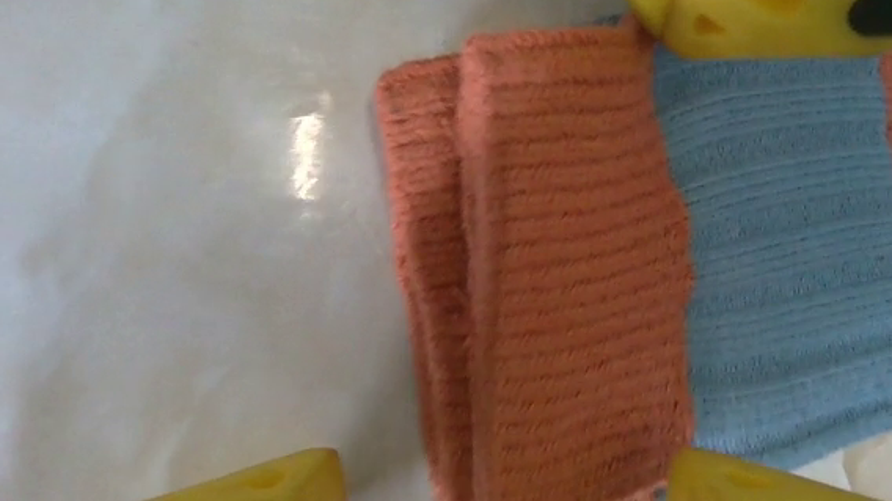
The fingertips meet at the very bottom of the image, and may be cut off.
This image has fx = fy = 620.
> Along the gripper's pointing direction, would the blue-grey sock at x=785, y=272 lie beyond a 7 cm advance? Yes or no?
no
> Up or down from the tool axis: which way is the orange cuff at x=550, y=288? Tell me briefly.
It's up in the gripper's frame.
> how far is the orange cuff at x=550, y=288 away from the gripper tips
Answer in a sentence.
The distance from the fingertips to the orange cuff at x=550, y=288 is 3.0 cm.
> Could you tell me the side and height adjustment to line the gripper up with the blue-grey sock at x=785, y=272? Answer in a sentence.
The lateral and vertical move bringing the gripper in line with the blue-grey sock at x=785, y=272 is 5.2 cm to the right and 1.8 cm up.
